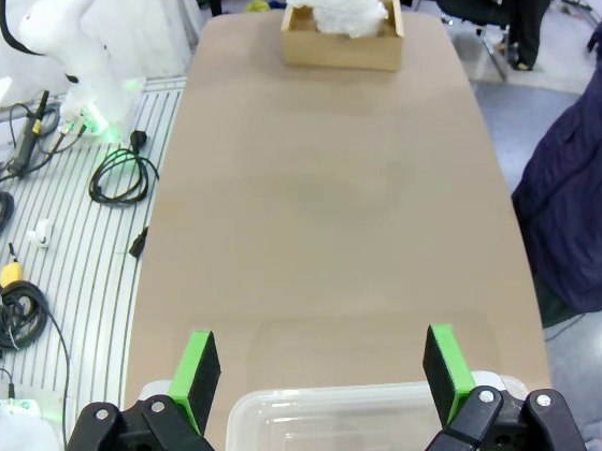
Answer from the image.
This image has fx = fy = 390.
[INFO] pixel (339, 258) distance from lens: 56.2cm
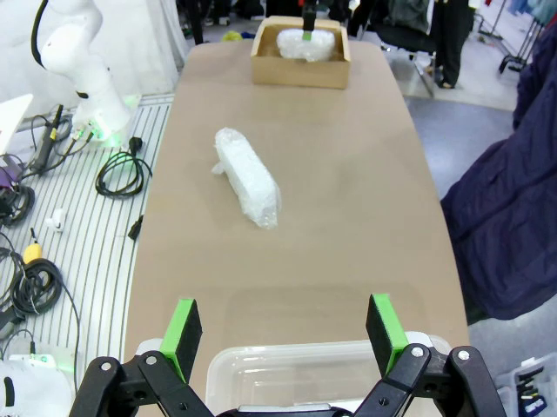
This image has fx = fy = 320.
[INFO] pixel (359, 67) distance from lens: 82.3cm
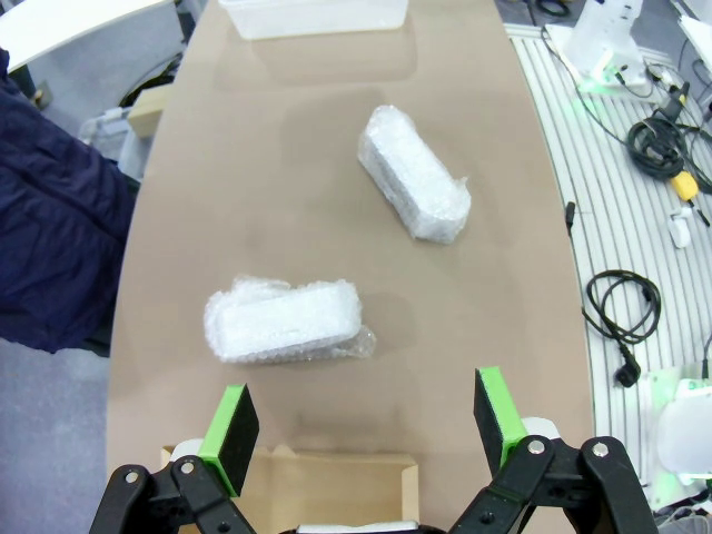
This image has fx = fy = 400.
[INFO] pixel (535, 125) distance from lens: 54.1cm
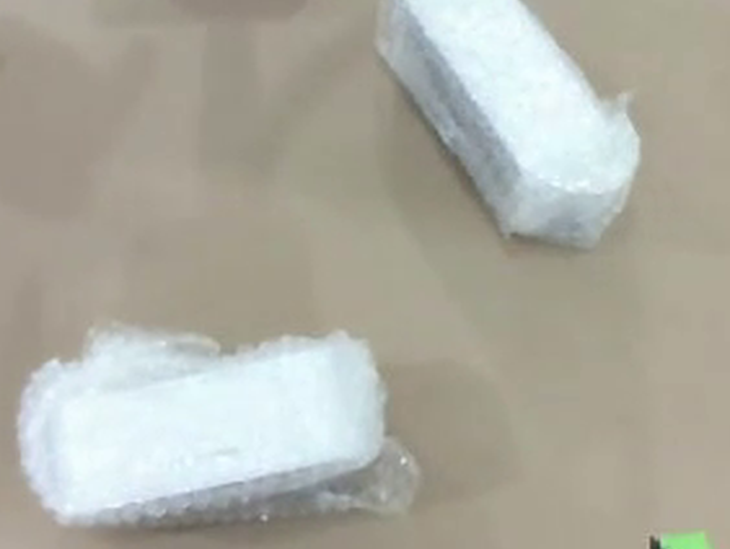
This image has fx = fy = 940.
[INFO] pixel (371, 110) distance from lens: 52.0cm
